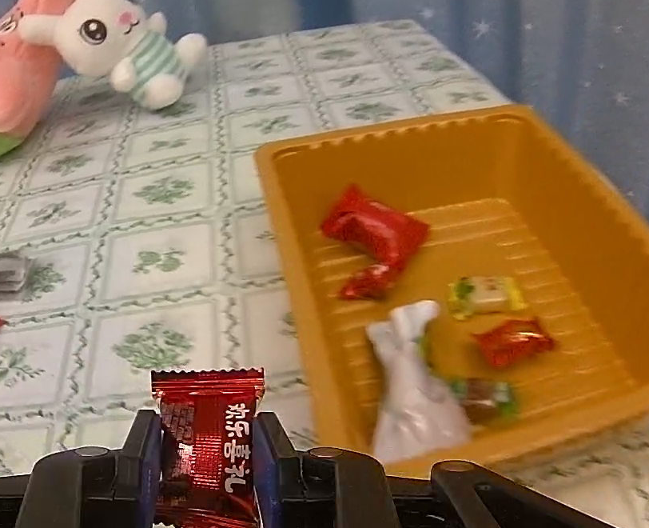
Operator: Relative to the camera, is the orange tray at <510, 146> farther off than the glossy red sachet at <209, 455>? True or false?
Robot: True.
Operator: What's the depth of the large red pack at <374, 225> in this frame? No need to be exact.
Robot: 39 centimetres.
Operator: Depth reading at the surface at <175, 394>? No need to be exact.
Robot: 14 centimetres.
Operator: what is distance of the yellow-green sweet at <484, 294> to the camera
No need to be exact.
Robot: 36 centimetres.
